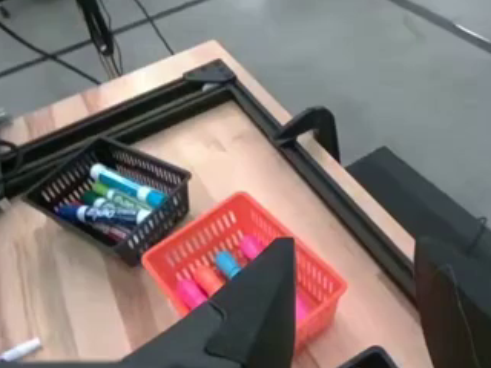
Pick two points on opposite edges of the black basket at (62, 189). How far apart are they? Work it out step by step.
Physical span ≈ 10.8 cm
Edge pixels: (86, 237), (137, 150)
Span in pixels = √((137 − 86)² + (237 − 150)²) = 101 px
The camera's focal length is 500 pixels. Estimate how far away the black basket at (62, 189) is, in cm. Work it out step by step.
Distance from the camera = focal length × physical span ÷ span in pixels = 500 × 10.8 ÷ 101 = 53.5 cm
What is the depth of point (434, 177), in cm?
168.7
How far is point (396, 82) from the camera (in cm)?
211.1
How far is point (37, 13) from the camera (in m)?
3.102
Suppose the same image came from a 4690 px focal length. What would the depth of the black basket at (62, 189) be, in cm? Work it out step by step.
Distance from the camera = focal length × physical span ÷ span in pixels = 4690 × 10.8 ÷ 101 = 501.5 cm
